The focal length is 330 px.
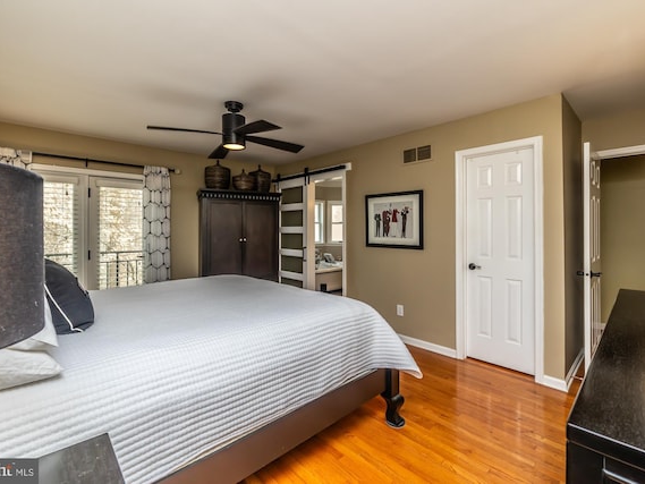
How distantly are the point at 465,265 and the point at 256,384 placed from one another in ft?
8.23

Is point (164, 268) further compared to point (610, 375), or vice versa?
point (164, 268)

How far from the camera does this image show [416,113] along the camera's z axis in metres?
3.08

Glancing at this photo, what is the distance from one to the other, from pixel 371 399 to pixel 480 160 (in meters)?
2.37

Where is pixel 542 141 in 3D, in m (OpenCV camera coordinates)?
(1.80, -0.83, 2.70)

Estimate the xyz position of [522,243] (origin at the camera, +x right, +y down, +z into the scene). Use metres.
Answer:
(1.77, 0.01, 2.91)

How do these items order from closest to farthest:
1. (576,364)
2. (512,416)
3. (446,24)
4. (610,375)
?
1. (610,375)
2. (446,24)
3. (512,416)
4. (576,364)

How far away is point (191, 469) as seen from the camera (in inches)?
50.6

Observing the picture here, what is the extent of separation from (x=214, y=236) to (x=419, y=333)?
2.79 meters

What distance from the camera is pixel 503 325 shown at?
10.00 feet

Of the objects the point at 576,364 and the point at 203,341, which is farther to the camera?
the point at 576,364

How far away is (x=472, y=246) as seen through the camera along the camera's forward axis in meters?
3.25

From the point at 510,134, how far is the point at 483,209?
0.69 metres

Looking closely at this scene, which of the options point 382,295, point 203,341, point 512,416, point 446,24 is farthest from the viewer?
point 382,295

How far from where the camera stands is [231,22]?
5.65ft

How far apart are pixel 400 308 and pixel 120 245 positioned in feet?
11.0

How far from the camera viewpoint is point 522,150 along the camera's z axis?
2876 mm

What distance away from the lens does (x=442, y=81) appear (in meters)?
2.39

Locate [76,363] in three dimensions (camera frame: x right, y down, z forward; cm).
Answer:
(-89, 44, 119)

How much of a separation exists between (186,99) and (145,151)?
178cm

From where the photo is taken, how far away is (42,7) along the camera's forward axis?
160 cm

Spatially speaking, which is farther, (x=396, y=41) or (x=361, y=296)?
(x=361, y=296)

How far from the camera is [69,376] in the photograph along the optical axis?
3.66 ft
